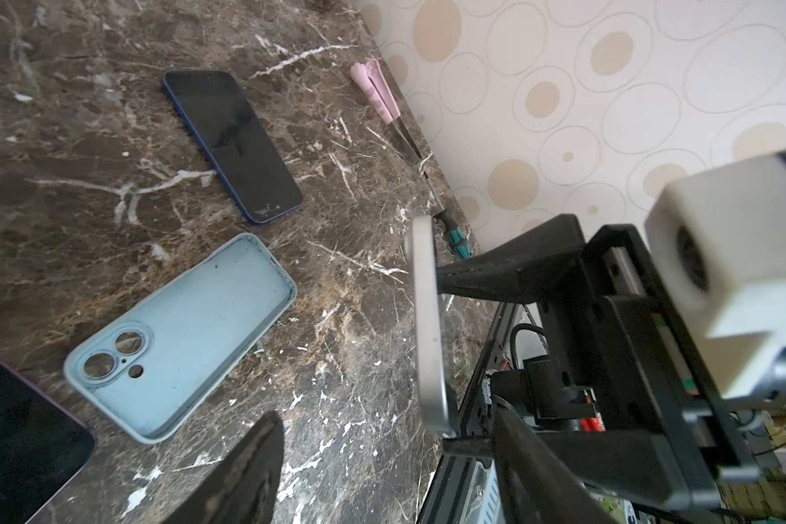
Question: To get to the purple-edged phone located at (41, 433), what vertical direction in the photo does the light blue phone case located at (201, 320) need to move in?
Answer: Down.

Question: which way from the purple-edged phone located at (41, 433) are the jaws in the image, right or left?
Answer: Right.

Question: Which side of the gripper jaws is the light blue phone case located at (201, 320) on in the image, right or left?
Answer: Left.

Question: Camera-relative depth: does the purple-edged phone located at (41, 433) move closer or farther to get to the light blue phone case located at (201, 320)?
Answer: Farther.

